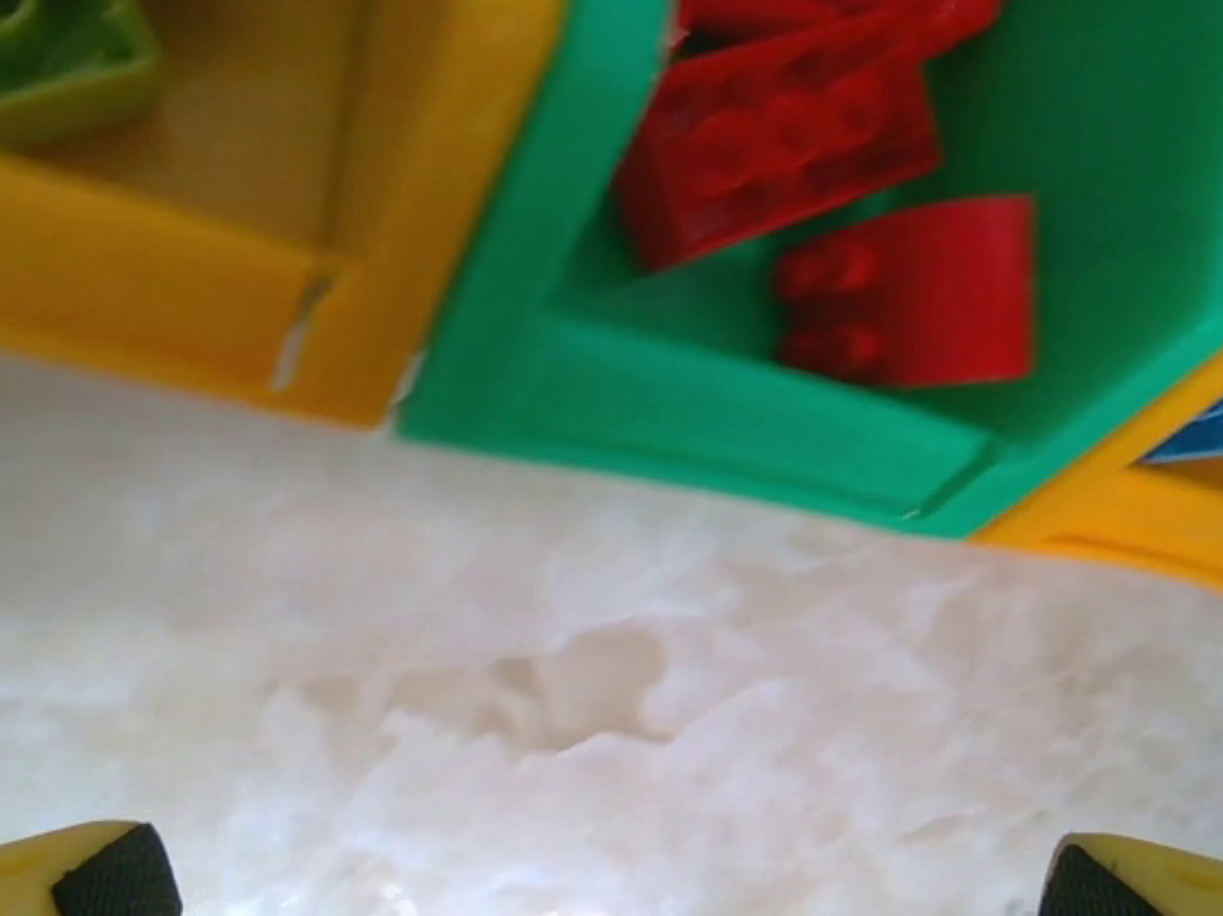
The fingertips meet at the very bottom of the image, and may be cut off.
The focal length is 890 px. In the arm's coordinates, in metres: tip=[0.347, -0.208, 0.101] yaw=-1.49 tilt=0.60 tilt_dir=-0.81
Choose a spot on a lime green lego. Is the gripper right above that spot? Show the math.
Lime green lego: pixel (7, 73)
Going straight down, the gripper lands at: (393, 690)
Offset right in the image ≈ -0.057 m
Offset up in the image ≈ 0.095 m
Image right, in the arm's axes = (cos(yaw), sin(yaw)) = (cos(-1.49), sin(-1.49)) = (0.081, -0.997)
Image up, in the arm's axes = (-sin(yaw), cos(yaw)) = (0.997, 0.081)
Move = offset right * image right + offset up * image up = -0.057 * (0.081, -0.997) + 0.095 * (0.997, 0.081) = (0.090, 0.065) m
Goal = tip + move = (0.347, -0.208) + (0.090, 0.065) = (0.437, -0.143) m
Distance to move = sqrt(0.090^2 + 0.065^2) = 0.111 m
Lined up (within 0.02 m)? 0.111 >= 0.02, so no
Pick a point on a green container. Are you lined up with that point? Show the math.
Green container: pixel (1124, 111)
Going straight down, the gripper lands at: (393, 690)
Offset right in the image ≈ 0.114 m
Offset up in the image ≈ 0.105 m
Image right, in the arm's axes = (cos(yaw), sin(yaw)) = (cos(-1.49), sin(-1.49)) = (0.081, -0.997)
Image up, in the arm's axes = (-sin(yaw), cos(yaw)) = (0.997, 0.081)
Move = offset right * image right + offset up * image up = 0.114 * (0.081, -0.997) + 0.105 * (0.997, 0.081) = (0.114, -0.105) m
Goal = tip + move = (0.347, -0.208) + (0.114, -0.105) = (0.461, -0.313) m
Distance to move = sqrt(0.114^2 + (-0.105)^2) = 0.155 m
Lined up (within 0.02 m)? 0.155 >= 0.02, so no
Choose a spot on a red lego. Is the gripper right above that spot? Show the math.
Red lego: pixel (914, 298)
Going straight down, the gripper lands at: (393, 690)
Offset right in the image ≈ 0.086 m
Offset up in the image ≈ 0.073 m
Image right, in the arm's axes = (cos(yaw), sin(yaw)) = (cos(-1.49), sin(-1.49)) = (0.081, -0.997)
Image up, in the arm's axes = (-sin(yaw), cos(yaw)) = (0.997, 0.081)
Move = offset right * image right + offset up * image up = 0.086 * (0.081, -0.997) + 0.073 * (0.997, 0.081) = (0.080, -0.080) m
Goal = tip + move = (0.347, -0.208) + (0.080, -0.080) = (0.427, -0.288) m
Distance to move = sqrt(0.080^2 + (-0.080)^2) = 0.113 m
Lined up (within 0.02 m)? 0.113 >= 0.02, so no
